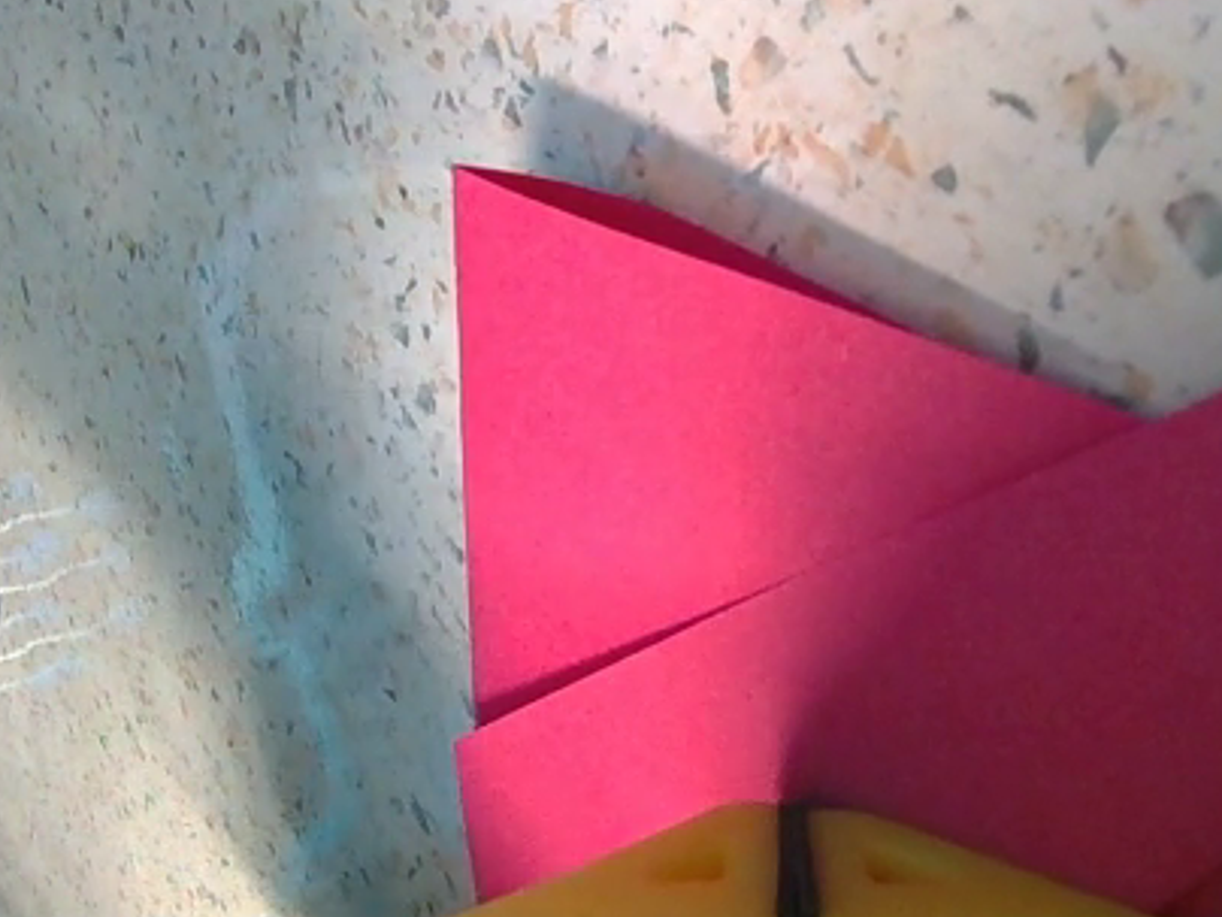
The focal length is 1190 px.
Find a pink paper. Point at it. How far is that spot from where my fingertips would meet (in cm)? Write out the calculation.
Where the fingertips would meet: pixel (799, 863), depth ~ 9.3 cm
Pink paper: pixel (1144, 652), depth ~ 6.4 cm
Forward = object depth - fingertip depth = 6.4 - 9.3 = -2.9 cm
Right of the fingertips ~ 1.8 cm
Down from the fingertips ~ -2.2 cm
Straight-line distance = sqrt(forward**2 + right**2 + down**2) = sqrt((-2.9)**2 + 1.8**2 + (-2.2)**2) = 4.1 cm
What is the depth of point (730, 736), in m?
0.089
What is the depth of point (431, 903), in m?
0.152
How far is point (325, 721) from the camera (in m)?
0.162
